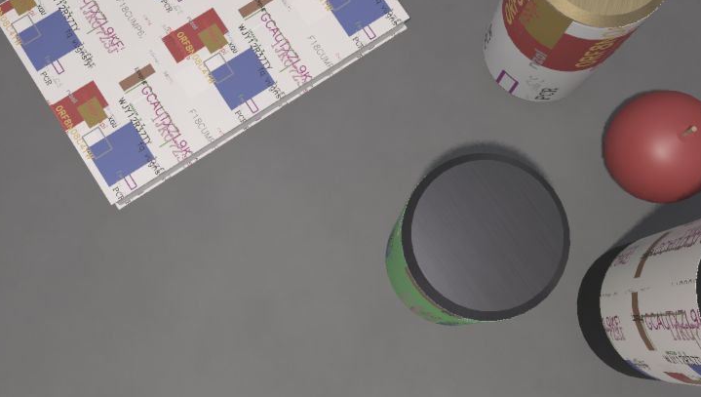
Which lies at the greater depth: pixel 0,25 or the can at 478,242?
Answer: pixel 0,25
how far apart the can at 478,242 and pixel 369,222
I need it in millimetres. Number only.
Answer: 120
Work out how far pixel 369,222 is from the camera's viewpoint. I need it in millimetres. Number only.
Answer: 459
